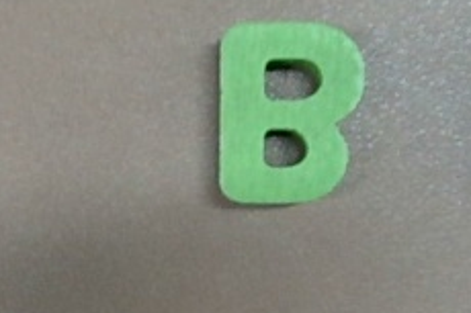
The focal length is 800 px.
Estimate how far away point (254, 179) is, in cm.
13.8
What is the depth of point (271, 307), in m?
0.149
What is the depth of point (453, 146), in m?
0.143
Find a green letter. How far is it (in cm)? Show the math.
Position in the image: (322, 52)
Edge pixels: (291, 23), (291, 201)
Size in the image = 201 - 23 = 178 px
True size ~ 3.0 cm
Depth = focal length * true size / size in the image = 800 * 3.0 / 178 = 13.5 cm
